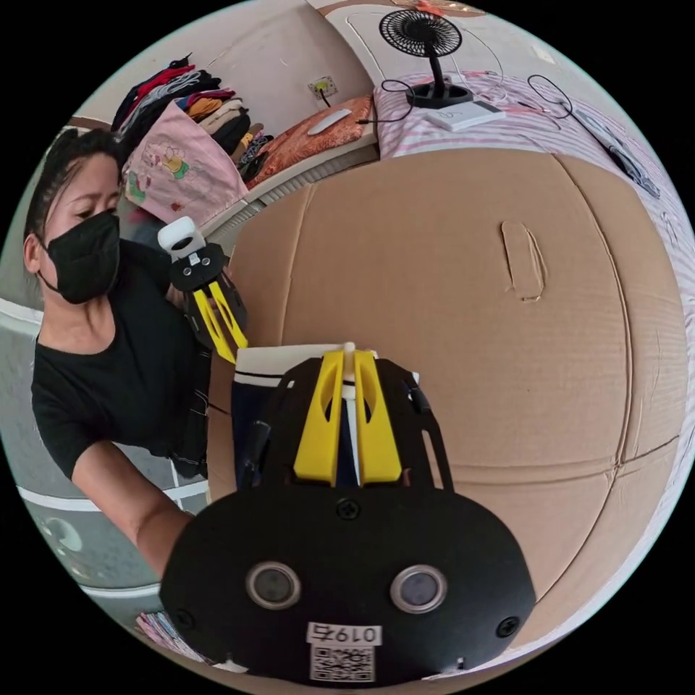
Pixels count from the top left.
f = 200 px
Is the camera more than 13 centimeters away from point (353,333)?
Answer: Yes.
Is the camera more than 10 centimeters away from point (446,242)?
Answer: Yes.
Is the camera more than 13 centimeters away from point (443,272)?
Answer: Yes.
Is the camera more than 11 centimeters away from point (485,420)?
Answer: Yes.
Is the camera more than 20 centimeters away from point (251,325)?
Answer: Yes.
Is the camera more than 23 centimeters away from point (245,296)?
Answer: Yes.
